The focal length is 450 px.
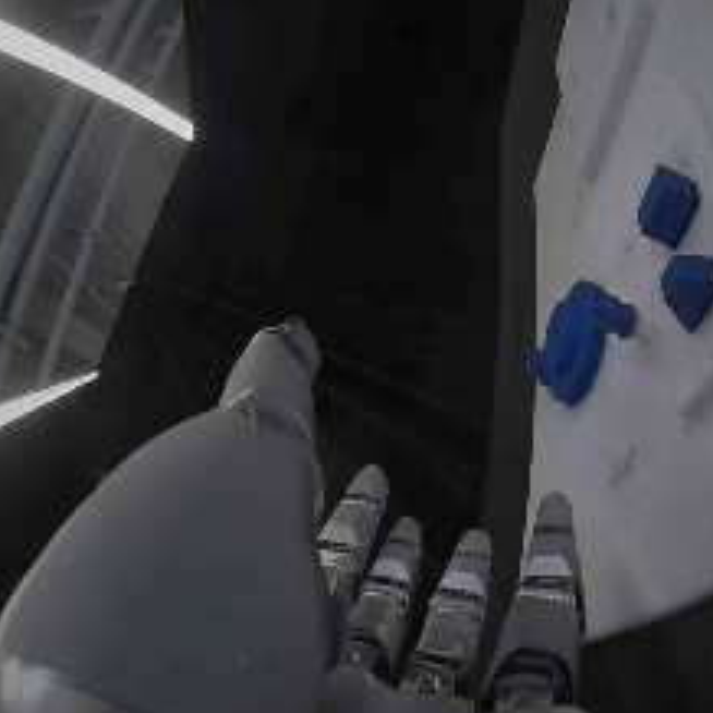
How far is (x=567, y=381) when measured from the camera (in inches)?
7.54

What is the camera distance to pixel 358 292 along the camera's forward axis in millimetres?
1326

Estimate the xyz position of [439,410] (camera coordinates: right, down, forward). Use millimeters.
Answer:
(212, 106, 1124)

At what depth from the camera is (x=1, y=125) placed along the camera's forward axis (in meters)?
1.703

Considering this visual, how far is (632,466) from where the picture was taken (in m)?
0.139

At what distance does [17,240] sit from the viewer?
65.08 inches

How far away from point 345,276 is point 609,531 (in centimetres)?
125.2

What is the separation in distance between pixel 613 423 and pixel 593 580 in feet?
0.152

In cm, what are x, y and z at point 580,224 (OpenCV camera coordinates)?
(12.5, -5.8, 23.2)

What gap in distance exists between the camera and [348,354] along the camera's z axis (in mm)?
1230

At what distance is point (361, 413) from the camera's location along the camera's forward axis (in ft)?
3.733

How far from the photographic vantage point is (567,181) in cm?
26.3

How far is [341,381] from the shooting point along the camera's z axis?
119.0cm

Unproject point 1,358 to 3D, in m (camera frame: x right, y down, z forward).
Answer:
(-1.679, -0.014, 1.655)
